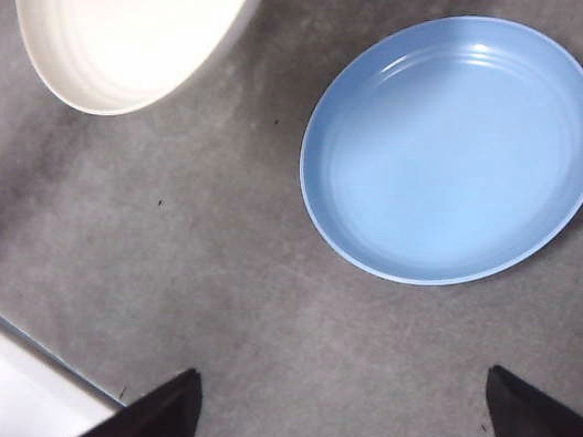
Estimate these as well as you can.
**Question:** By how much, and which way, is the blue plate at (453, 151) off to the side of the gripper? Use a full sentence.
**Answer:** The lateral shift required before the jaws line up with the blue plate at (453, 151) is 7.7 cm to the right.

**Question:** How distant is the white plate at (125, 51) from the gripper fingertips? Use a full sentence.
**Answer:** The white plate at (125, 51) is located 31.1 cm from the end effector's fingertips.

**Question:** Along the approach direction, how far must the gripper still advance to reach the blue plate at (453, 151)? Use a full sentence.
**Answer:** In the gripper's forward direction, the gap from the tips to the blue plate at (453, 151) measures 25.4 cm.

